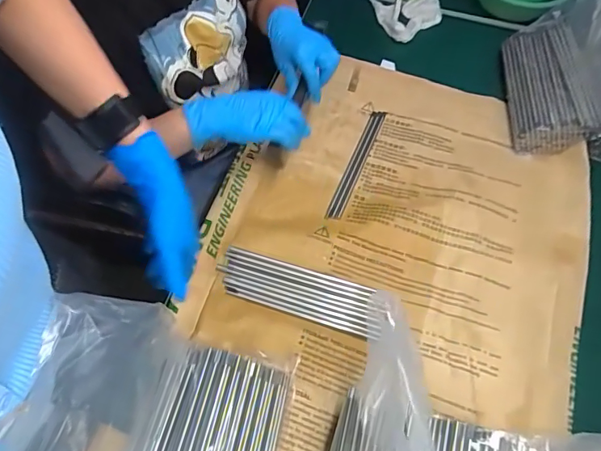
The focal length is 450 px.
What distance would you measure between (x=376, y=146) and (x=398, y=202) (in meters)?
0.119

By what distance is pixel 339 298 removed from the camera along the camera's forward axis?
0.631 metres

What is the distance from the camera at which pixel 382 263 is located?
0.659 meters

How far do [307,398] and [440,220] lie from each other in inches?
12.55

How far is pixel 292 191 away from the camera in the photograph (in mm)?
704

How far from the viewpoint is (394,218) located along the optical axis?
68.6 cm

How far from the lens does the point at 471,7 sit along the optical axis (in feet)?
3.147

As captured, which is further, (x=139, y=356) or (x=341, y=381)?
(x=341, y=381)

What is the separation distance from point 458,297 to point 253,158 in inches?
14.18

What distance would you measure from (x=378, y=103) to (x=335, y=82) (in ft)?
0.273

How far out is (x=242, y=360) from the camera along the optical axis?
1.785ft

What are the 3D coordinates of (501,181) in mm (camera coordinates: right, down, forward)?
(309, -68, 738)

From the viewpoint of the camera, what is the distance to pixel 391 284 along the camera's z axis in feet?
2.117

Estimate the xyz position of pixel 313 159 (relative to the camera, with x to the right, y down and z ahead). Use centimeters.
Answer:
(1.9, -10.6, 73.8)

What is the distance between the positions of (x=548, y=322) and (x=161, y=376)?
492 mm

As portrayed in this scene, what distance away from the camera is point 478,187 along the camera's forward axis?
0.722 m

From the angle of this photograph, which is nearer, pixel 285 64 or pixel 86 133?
pixel 86 133

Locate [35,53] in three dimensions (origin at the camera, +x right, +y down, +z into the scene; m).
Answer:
(-0.229, -0.149, 0.372)

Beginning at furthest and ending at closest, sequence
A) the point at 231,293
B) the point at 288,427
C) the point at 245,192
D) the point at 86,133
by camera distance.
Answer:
the point at 245,192 > the point at 231,293 > the point at 288,427 > the point at 86,133

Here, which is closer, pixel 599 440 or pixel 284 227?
pixel 599 440

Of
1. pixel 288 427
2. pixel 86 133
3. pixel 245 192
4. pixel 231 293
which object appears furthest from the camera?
pixel 245 192

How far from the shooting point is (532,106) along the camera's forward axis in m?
0.791

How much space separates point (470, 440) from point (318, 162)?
17.11 inches
